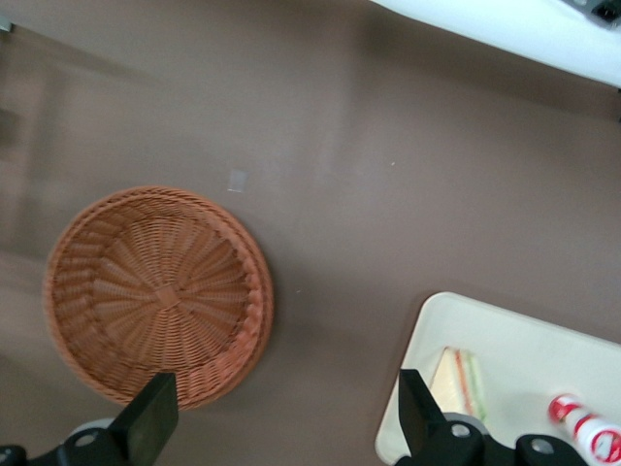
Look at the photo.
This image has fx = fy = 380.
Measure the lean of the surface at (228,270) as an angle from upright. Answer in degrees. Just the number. 88
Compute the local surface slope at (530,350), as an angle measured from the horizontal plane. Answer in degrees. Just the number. 0
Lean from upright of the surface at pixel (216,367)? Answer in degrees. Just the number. 34
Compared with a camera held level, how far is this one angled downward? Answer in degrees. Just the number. 87
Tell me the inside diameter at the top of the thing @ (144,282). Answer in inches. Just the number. 11
